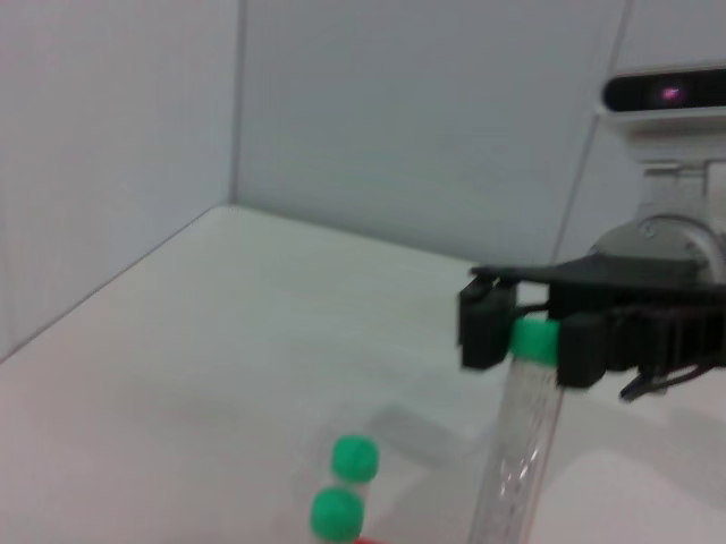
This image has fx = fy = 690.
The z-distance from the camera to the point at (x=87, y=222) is 557 mm.
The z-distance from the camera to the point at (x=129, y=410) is 474 mm.
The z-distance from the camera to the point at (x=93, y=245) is 575 mm.
